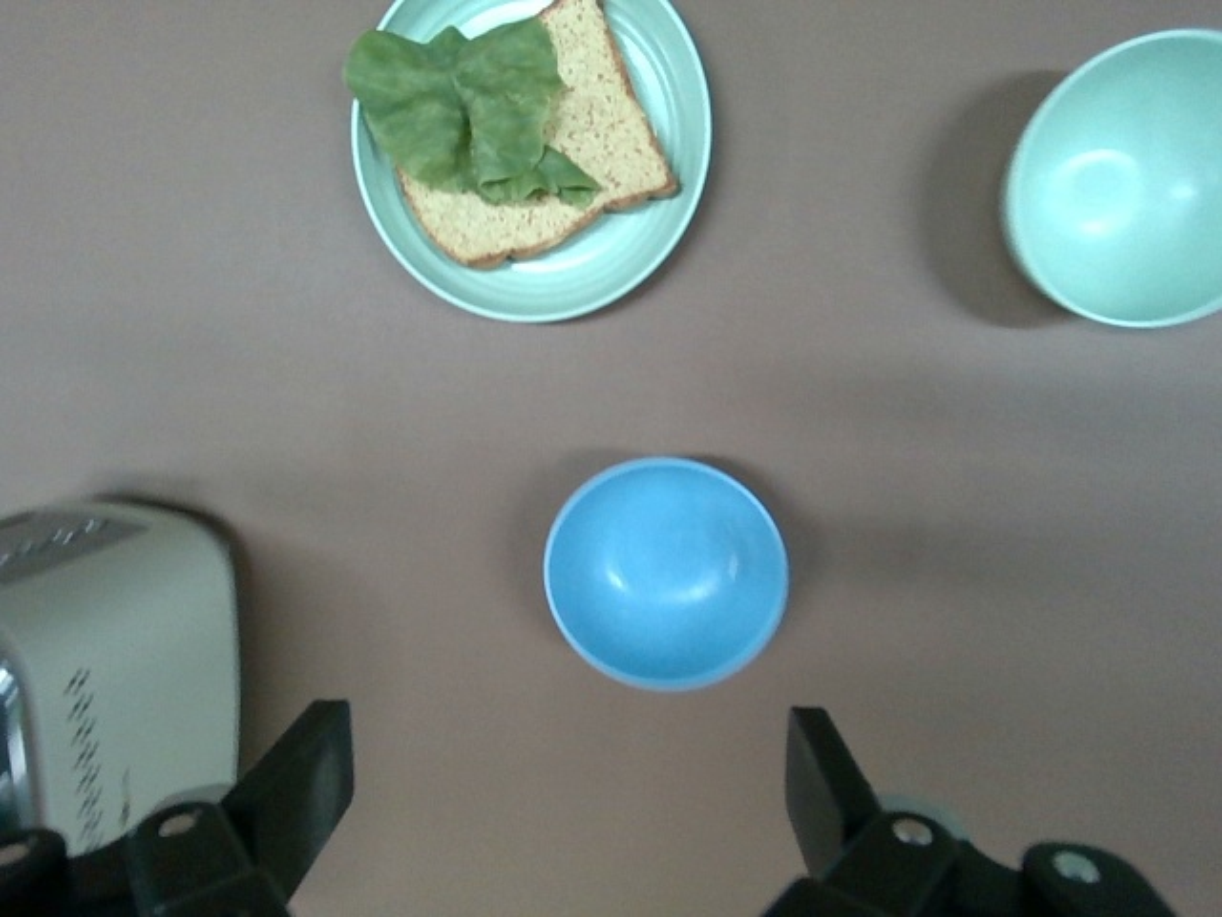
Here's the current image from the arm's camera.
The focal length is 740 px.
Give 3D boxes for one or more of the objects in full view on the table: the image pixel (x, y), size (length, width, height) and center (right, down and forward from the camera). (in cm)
1. blue bowl: [663, 574]; [13.7, 13.3, 4.1]; [3.3, 6.5, 44.6] cm

